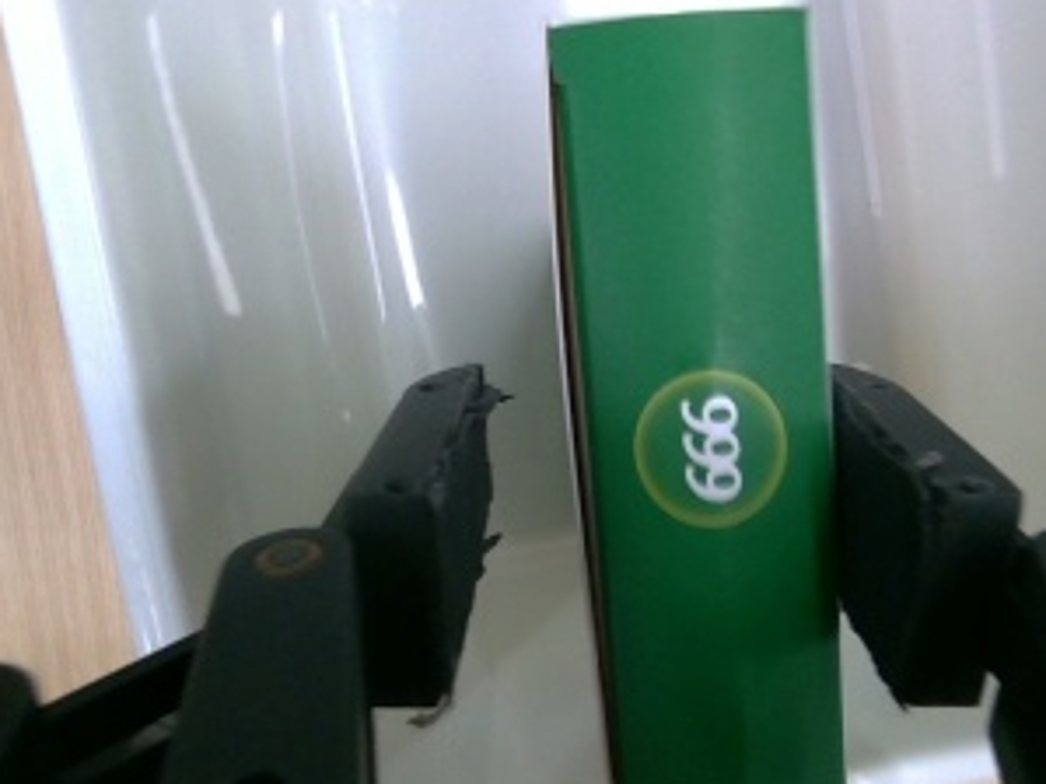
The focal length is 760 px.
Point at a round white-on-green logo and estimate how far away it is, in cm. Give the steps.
Position in the image: (708, 435)
Edges: (710, 372), (710, 526)
Size in pixels = 526 - 372 = 154 px
Physical size ≈ 1.6 cm
Distance = focal length × physical size / size in pixels = 760 × 1.6 / 154 = 7.9 cm
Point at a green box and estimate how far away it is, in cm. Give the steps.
Position in the image: (687, 211)
Edges: (575, 420), (826, 404)
Size in pixels = √((826 - 575)² + (420 - 404)²) = 252 px
Physical size ≈ 2.6 cm
Distance = focal length × physical size / size in pixels = 760 × 2.6 / 252 = 7.8 cm
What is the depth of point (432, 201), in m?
0.22
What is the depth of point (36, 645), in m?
0.22
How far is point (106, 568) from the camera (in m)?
0.22
